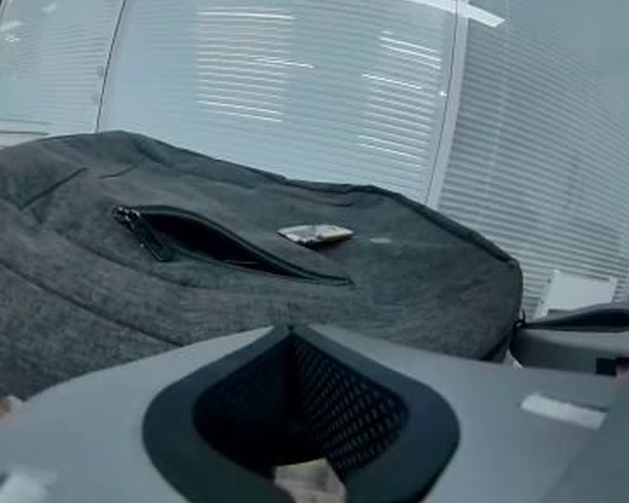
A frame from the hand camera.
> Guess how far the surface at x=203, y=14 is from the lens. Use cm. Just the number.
54.7
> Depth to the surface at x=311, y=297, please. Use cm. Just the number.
15.4
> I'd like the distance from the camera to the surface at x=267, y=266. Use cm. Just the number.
17.2
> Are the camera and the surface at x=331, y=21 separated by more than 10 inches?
Yep
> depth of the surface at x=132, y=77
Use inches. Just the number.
24.1
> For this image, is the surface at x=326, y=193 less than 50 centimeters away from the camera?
Yep
